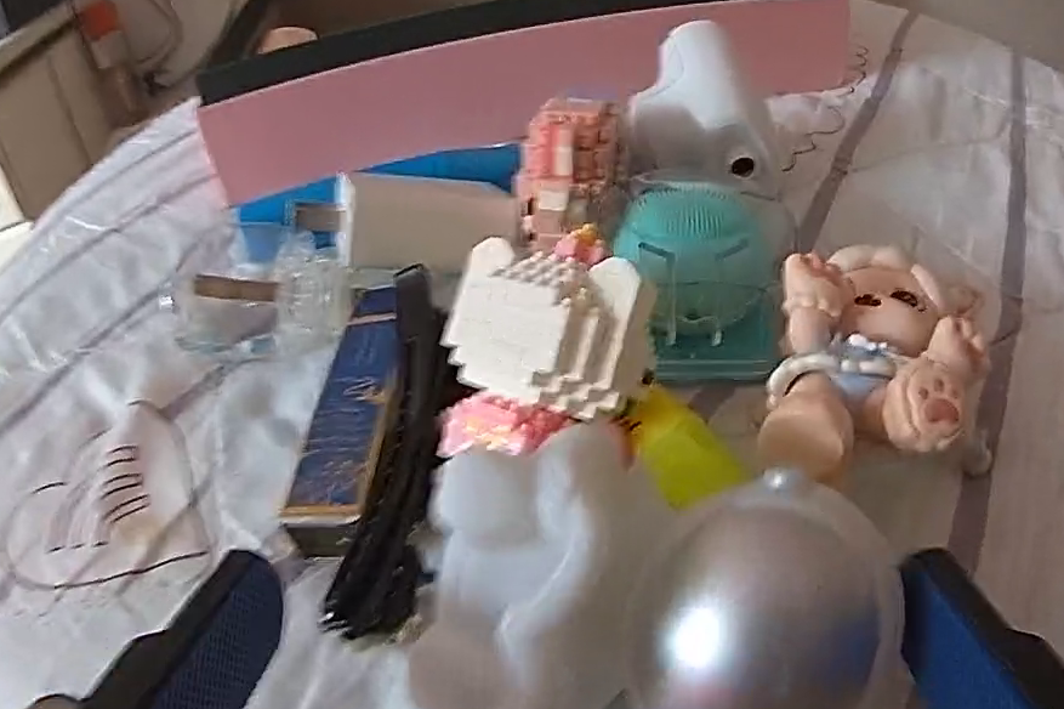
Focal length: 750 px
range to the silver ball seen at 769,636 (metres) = 0.089
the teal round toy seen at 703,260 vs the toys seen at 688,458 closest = toys
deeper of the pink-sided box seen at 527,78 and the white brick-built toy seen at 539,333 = pink-sided box
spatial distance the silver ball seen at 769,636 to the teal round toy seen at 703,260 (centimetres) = 10.9
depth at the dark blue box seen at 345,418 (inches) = 6.3
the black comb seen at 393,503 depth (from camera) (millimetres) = 142
